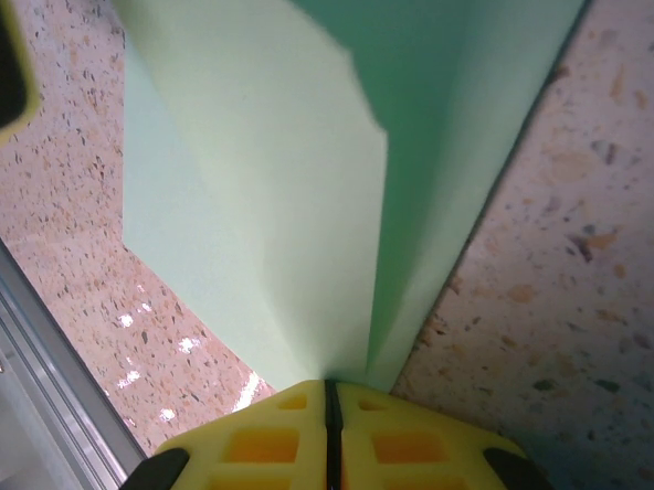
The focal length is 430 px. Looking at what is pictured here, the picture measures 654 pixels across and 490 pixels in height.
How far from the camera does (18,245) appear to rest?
21.2 cm

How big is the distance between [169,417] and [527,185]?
0.473 ft

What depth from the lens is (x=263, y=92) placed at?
8.2 centimetres

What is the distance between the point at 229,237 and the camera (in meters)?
0.102

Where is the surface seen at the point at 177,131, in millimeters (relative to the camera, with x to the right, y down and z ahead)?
(-36, -27, 104)

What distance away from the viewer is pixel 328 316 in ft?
0.286

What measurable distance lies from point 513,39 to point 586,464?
0.060 metres

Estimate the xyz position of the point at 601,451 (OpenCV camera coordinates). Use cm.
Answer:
(3.9, 3.0, 6.1)

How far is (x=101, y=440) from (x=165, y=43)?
0.202m

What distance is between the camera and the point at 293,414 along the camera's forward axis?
73mm

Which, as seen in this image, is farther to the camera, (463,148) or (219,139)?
(219,139)

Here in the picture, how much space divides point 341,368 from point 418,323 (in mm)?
23

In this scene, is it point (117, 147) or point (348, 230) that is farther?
point (117, 147)

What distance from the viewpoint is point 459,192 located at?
0.063 meters

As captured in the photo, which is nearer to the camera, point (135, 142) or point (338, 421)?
point (338, 421)

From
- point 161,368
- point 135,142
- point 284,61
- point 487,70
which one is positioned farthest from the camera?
point 161,368

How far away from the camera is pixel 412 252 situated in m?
0.071

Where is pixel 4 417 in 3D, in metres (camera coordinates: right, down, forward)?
(-0.266, 0.143, 0.355)

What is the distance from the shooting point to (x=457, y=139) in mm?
60

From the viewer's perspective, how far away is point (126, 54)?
0.108 metres

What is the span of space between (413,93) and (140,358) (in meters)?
0.137

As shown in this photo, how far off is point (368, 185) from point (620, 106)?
0.036 m

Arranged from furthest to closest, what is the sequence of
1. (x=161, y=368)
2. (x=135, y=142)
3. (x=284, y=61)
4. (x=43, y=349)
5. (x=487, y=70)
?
(x=43, y=349) → (x=161, y=368) → (x=135, y=142) → (x=284, y=61) → (x=487, y=70)
